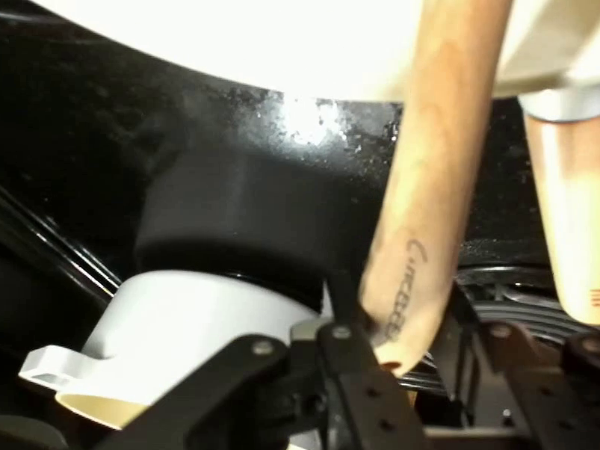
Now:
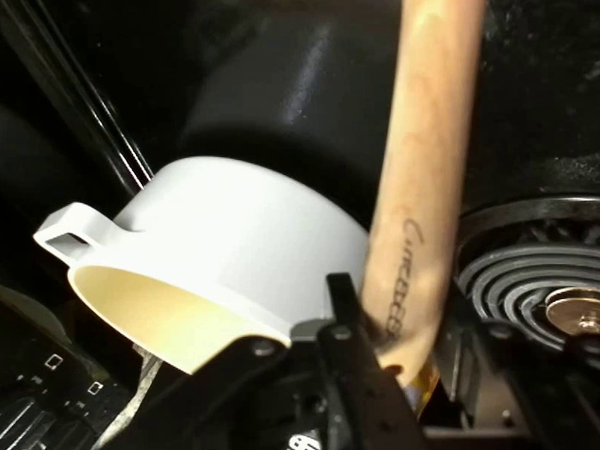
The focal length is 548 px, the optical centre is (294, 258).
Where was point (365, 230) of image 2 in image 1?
[311, 308]
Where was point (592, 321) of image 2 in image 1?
hidden
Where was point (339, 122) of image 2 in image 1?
[264, 234]
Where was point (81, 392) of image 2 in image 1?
out of view
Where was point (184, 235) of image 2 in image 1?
[150, 356]
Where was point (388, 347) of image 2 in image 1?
moved
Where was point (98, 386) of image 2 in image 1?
out of view
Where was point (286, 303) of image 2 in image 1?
hidden
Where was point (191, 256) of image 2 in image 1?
[159, 375]
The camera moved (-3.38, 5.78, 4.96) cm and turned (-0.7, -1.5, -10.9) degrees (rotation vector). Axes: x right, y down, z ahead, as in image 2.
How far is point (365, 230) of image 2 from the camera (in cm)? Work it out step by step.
Same point in image 1: (311, 308)
Lens distortion: small
Without the rotation = (311, 308) rotated by (0.7, 1.5, 10.9) degrees = (316, 305)
Parallax in y = 305 - 230 = 75 px
Pixels from centre = 305 - 258 = 47 px
Depth = (focal length * move down - pixels from centre * move ahead) / parallax = (548 * 5.78 - 47 * 4.96) / 75 = (3167.44 - 233.12) / 75 = 2934.32 / 75 = 39.1 cm
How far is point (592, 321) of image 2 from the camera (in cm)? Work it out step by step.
Same point in image 1: hidden, so can't triangulate
Depth ≈ 37.1 cm
